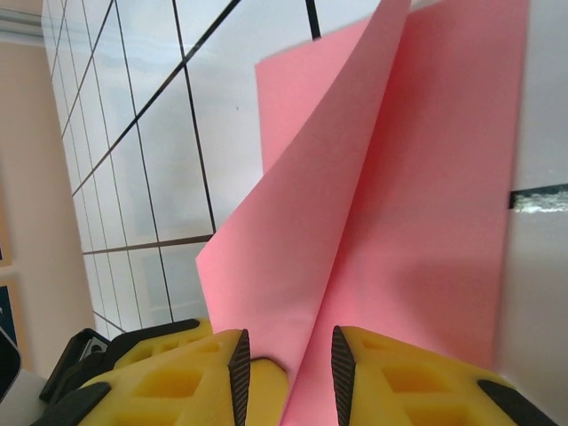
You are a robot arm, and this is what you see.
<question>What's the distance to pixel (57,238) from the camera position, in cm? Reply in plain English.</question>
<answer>Along the camera's viewing axis, pixel (57,238) is 61 cm out.</answer>
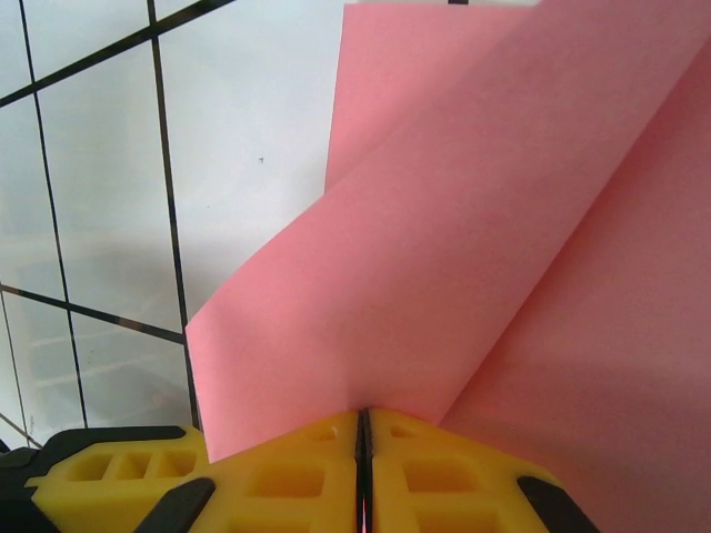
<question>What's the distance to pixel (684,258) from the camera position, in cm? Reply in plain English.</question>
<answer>Along the camera's viewing axis, pixel (684,258) is 7 cm out.</answer>
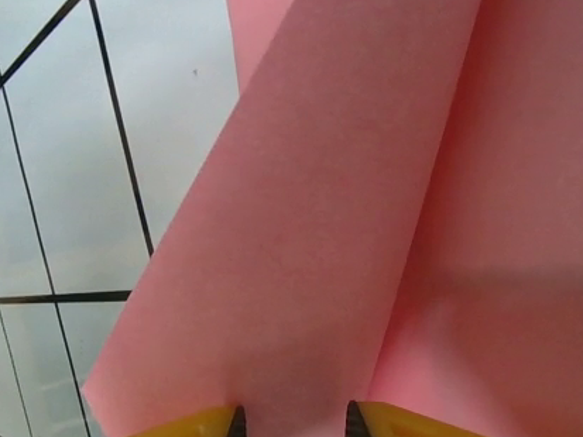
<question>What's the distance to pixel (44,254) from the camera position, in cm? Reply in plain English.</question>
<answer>Along the camera's viewing axis, pixel (44,254) is 25 cm out.</answer>
